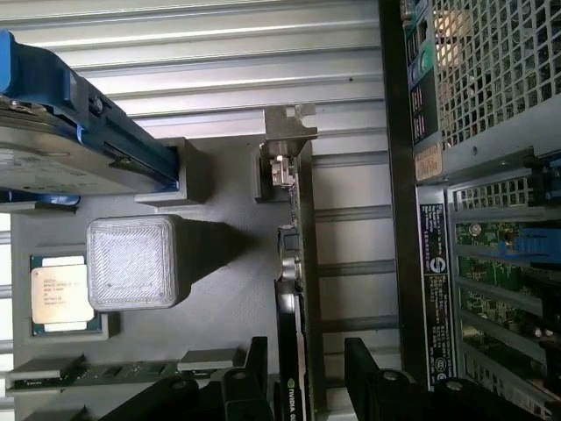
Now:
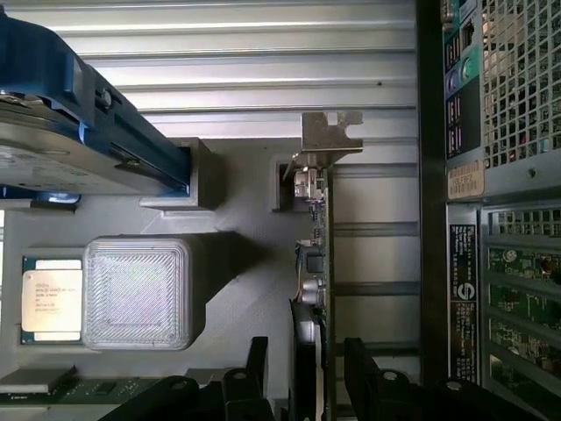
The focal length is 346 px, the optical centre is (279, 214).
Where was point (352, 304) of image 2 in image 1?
[335, 284]
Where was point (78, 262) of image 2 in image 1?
[81, 257]
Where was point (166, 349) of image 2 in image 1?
[158, 306]
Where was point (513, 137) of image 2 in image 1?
[460, 120]
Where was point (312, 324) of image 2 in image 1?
[292, 296]
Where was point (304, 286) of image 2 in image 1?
[283, 263]
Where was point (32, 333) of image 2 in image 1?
[43, 325]
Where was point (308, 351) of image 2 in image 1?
[289, 319]
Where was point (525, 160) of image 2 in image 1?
[470, 139]
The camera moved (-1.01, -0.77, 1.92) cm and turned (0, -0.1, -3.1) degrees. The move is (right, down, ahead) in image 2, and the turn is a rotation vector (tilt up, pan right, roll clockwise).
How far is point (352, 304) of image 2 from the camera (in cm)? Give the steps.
Same point in image 1: (335, 284)
Lens distortion: small
Corrected for the turn = (335, 284) rotated by (0, 0.1, 3.1) degrees = (332, 287)
Shift in x = 332 - 352 = -20 px
Pixels from centre = 332 - 279 = 53 px
Depth = (focal length × move right - pixels from centre × move ahead) / shift = (346 × (-1.01) - 53 × 1.92) / (-20) = (-349.46 - 101.76) / (-20) = -451.22 / (-20) = 22.6 cm
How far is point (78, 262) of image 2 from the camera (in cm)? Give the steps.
Same point in image 1: (81, 257)
Lens distortion: small
Corrected for the turn = (81, 257) rotated by (0, 0.1, 3.1) degrees = (80, 246)
Shift in y = 246 - 262 = -16 px
Pixels from centre = 246 - 214 = 32 px
Depth = (focal length × move down - pixels from centre × move ahead) / shift = (346 × (-0.77) - 32 × 1.92) / (-16) = (-266.42 - 61.44) / (-16) = -327.86 / (-16) = 20.5 cm
